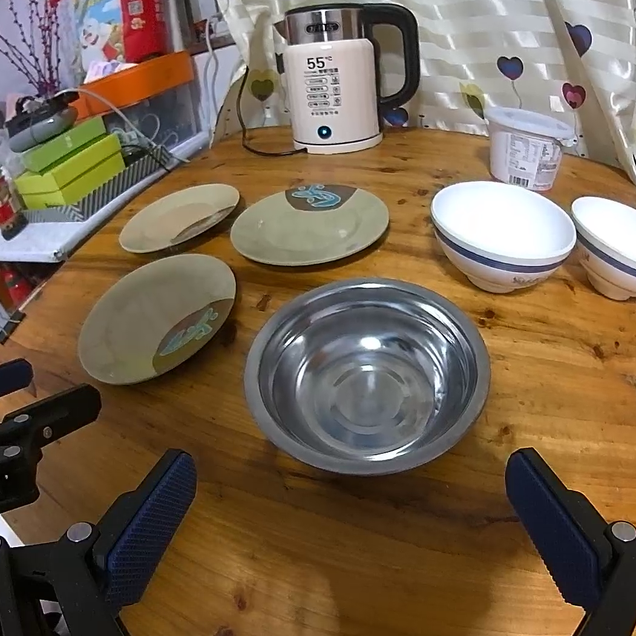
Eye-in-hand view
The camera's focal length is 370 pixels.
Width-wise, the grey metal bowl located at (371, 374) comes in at 13 centimeters.
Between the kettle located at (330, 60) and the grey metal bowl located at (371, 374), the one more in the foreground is the grey metal bowl.
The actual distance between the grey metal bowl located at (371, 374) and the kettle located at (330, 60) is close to 44 centimeters.
